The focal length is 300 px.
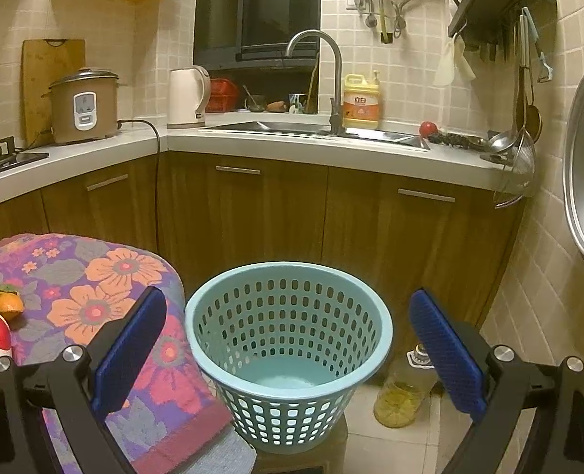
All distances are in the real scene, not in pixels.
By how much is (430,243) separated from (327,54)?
920mm

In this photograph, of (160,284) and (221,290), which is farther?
(221,290)

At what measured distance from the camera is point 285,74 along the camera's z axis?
4.122 ft

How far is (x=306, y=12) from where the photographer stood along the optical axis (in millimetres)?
1092

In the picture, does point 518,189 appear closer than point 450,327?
No

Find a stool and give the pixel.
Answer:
(292, 470)

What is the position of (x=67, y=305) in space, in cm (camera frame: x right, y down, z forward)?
(-26.1, 8.7, 26.9)

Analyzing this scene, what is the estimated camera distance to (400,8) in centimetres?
88.4

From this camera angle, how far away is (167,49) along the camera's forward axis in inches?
45.22

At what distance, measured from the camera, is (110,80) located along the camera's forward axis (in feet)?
2.566

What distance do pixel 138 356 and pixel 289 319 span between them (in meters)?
0.460

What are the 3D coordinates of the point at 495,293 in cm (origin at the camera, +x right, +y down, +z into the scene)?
(56.7, 17.1, 68.5)

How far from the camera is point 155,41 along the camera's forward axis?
108.0 cm

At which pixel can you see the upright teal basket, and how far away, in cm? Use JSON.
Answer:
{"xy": [287, 330], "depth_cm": 53.6}

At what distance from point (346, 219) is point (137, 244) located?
633mm

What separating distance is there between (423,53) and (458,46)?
0.474m

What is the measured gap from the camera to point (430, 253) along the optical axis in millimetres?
714

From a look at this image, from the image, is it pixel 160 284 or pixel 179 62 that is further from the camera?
pixel 179 62

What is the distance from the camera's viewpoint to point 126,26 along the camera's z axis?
40.89 inches
